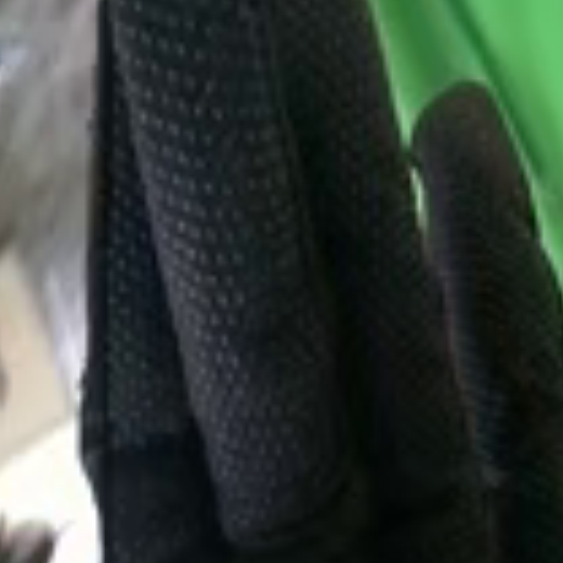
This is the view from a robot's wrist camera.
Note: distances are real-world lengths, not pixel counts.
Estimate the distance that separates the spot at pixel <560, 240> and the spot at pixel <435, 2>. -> Just about 35.6 cm.
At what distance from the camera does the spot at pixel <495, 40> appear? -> Somewhere near 112.1 cm.
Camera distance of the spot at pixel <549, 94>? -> The camera is 108.0 cm from the spot at pixel <549, 94>.
